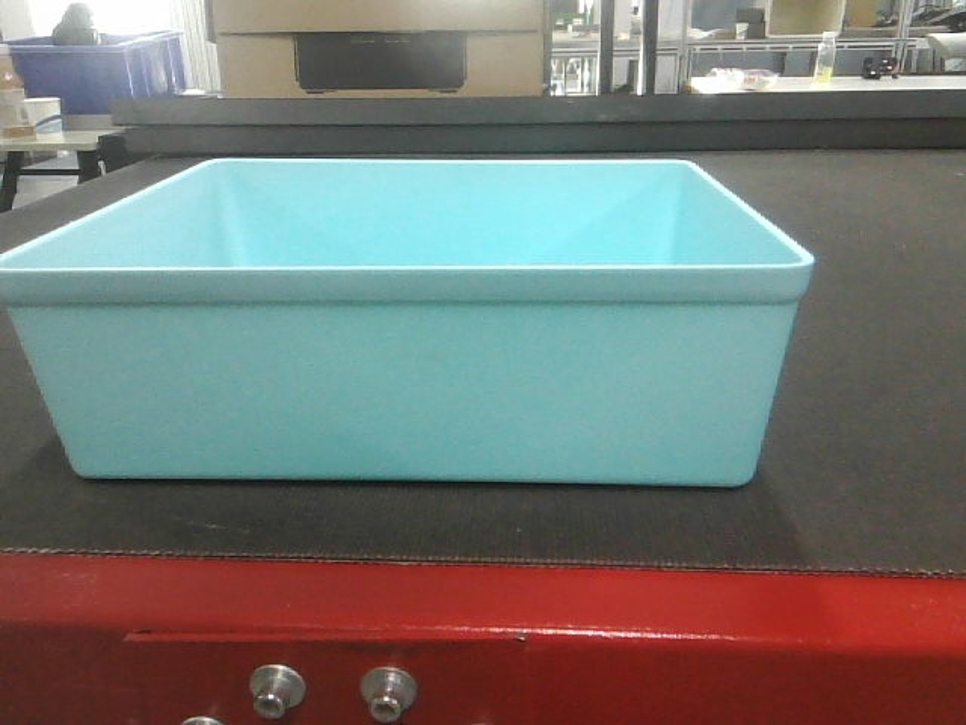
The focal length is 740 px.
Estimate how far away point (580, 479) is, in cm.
31.4
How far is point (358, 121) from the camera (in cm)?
110.0
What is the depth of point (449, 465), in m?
0.32
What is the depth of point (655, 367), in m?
0.29
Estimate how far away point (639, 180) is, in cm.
49.0
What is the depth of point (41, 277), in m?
0.28
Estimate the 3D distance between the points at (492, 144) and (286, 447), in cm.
86.7
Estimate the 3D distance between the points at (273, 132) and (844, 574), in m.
1.06
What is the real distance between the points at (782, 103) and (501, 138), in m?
0.40
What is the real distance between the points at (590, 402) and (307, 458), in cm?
12.3
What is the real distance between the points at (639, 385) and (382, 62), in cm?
93.6
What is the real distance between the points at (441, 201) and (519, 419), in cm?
24.0
